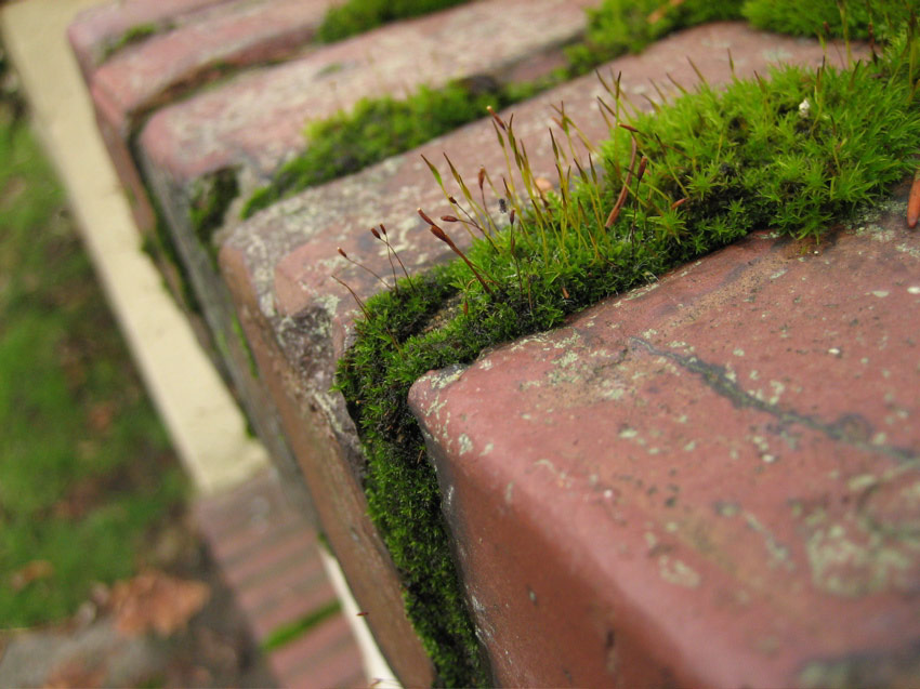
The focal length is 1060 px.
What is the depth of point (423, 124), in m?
0.654
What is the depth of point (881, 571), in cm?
37.3
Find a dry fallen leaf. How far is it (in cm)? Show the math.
Position in the image: (156, 603)
Edges: (112, 608), (210, 594)
Size in the image = sqrt((210 - 112)^2 + (608 - 594)^2) = 99 px
True size: about 13.0 cm
Depth = focal length * true size / size in the image = 1060 * 13.0 / 99 = 139.2 cm
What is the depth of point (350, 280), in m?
0.547
